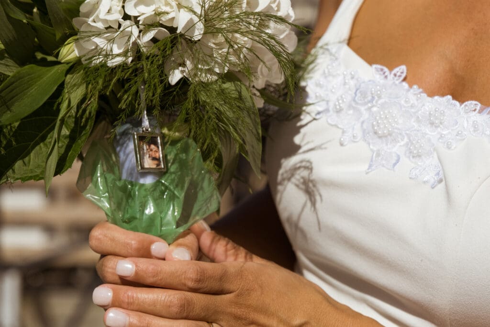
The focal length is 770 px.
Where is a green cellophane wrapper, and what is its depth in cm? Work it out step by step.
Location: (153, 197)
Opposite edges: (77, 181), (218, 199)
Size in pixels = √((218 - 77)² + (199 - 181)²) = 142 px
True size ≈ 8.6 cm
Depth = focal length · true size / size in pixels = 770 · 8.6 / 142 = 46.6 cm
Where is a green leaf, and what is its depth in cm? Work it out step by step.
Location: (69, 127)
Opposite edges: (47, 191), (82, 73)
Size in pixels = √((82 - 47)² + (191 - 73)²) = 123 px
True size ≈ 7.1 cm
Depth = focal length · true size / size in pixels = 770 · 7.1 / 123 = 44.4 cm
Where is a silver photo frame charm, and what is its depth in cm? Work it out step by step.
Location: (149, 152)
Opposite edges: (142, 133), (156, 171)
Size in pixels = √((156 - 142)² + (171 - 133)²) = 40 px
True size ≈ 2.4 cm
Depth = focal length · true size / size in pixels = 770 · 2.4 / 40 = 46.2 cm
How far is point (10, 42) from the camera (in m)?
0.430
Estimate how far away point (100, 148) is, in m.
0.462
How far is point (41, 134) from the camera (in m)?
0.444
